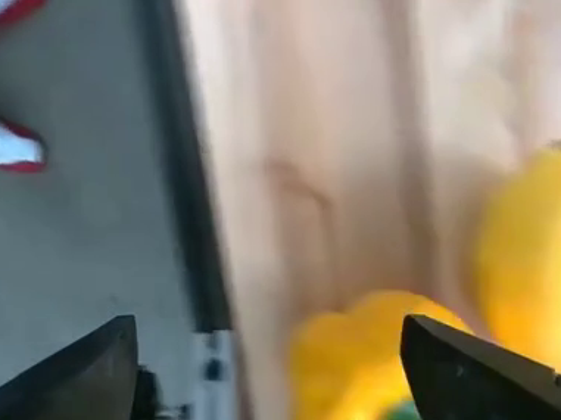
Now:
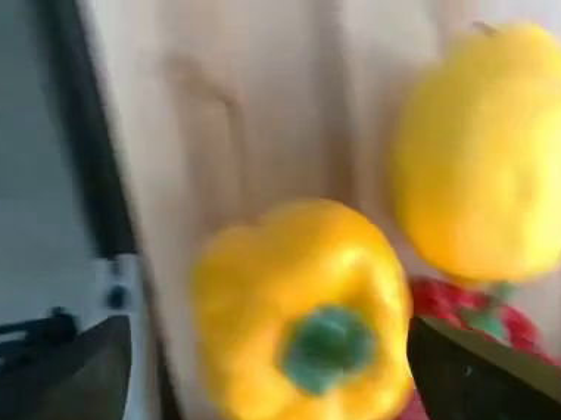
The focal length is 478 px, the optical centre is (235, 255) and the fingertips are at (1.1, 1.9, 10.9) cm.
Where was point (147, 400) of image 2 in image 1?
out of view
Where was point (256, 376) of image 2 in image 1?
out of view
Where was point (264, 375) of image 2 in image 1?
out of view
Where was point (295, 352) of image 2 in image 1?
out of view
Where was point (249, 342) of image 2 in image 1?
out of view
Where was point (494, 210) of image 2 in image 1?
out of view
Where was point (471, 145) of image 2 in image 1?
[554, 254]
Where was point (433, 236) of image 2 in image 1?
[517, 333]
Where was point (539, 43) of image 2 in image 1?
out of view
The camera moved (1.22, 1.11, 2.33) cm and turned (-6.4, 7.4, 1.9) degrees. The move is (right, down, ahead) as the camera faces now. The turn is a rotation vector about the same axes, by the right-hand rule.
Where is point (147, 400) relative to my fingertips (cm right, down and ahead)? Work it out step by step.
Same point in image 1: out of view, so can't triangulate
Depth by eye ≈ 18.6 cm
Right of the camera = (x − centre x) × depth / focal length = (147 − 235) × 18.6 / 478 = -3.4 cm
Down from the camera = (y − centre y) × depth / focal length = (400 − 255) × 18.6 / 478 = 5.6 cm
From the fingertips = (right, down, depth) − fingertips = (-3.4, 5.6, 18.6) − (1.1, 1.9, 10.9) = (-4.5, 3.7, 7.7) cm
Would the fingertips close on that exact spot? no
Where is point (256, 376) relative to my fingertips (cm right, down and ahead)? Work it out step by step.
Same point in image 1: out of view, so can't triangulate
Depth by eye ≈ 13.8 cm
Right of the camera = (x − centre x) × depth / focal length = (256 − 235) × 13.8 / 478 = 0.6 cm
Down from the camera = (y − centre y) × depth / focal length = (376 − 255) × 13.8 / 478 = 3.5 cm
From the fingertips = (right, down, depth) − fingertips = (0.6, 3.5, 13.8) − (1.1, 1.9, 10.9) = (-0.5, 1.6, 2.9) cm
Would the fingertips close on that exact spot? no
